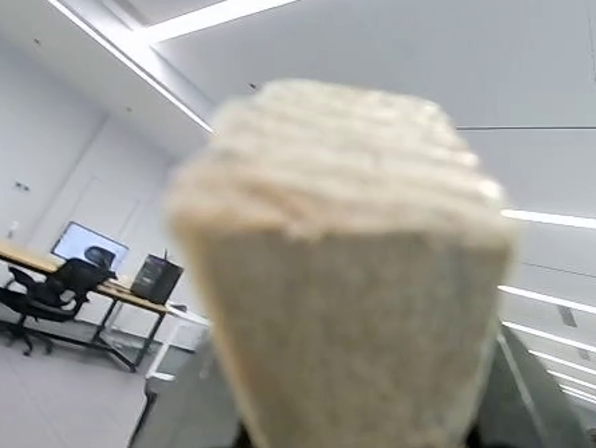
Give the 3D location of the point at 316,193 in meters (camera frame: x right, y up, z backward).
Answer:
(0.002, 0.004, -0.049)

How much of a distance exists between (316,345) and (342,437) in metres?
0.02

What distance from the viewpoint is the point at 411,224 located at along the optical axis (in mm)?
47

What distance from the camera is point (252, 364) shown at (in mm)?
53

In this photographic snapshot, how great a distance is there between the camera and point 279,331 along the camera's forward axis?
52 millimetres

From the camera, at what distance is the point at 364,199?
4.8 centimetres

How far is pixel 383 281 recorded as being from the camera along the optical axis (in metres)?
0.05

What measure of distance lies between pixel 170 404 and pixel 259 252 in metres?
0.03

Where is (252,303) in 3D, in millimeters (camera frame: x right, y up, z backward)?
(-6, -10, -51)

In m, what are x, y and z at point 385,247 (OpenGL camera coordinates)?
(0.010, -0.003, -0.048)

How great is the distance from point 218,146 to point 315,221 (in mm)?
17

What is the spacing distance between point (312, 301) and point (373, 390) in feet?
0.05

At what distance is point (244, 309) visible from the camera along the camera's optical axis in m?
0.05

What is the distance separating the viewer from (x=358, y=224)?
4.7cm

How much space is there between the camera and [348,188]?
0.05 metres

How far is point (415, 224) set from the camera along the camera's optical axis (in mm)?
47
